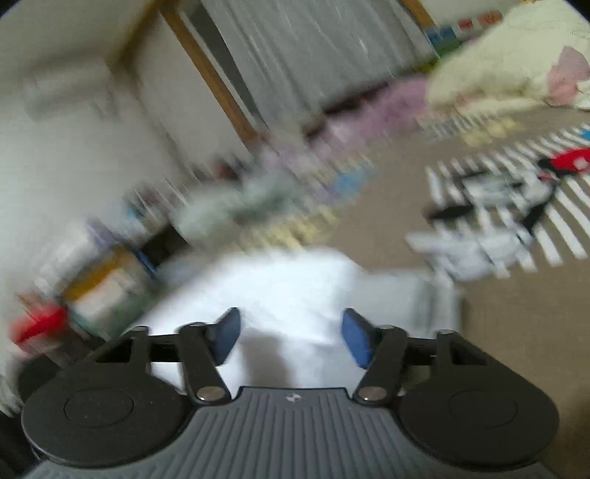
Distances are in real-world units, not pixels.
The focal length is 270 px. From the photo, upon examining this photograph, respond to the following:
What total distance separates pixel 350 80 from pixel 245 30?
2.516 feet

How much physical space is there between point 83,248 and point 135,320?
212 mm

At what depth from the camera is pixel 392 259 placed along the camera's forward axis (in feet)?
0.832

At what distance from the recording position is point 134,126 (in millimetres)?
1913

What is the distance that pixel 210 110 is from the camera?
1.838 metres

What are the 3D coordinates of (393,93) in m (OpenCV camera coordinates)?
(0.458, -0.697, 1.032)

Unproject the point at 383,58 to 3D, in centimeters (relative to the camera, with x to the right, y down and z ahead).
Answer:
(48.2, -99.8, 112.6)

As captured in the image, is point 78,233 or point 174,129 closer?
point 78,233

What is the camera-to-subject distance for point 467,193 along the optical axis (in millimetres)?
269

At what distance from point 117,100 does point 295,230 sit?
7.780 feet

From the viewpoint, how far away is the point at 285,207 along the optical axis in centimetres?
76.9

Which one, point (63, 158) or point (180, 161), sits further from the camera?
point (180, 161)

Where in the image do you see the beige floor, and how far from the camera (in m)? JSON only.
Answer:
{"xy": [516, 332], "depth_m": 0.110}

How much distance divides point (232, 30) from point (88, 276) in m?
1.699

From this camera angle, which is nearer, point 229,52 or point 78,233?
point 78,233

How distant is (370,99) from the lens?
134.8 centimetres

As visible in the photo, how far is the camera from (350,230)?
37.2cm

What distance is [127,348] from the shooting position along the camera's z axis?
7.5 centimetres
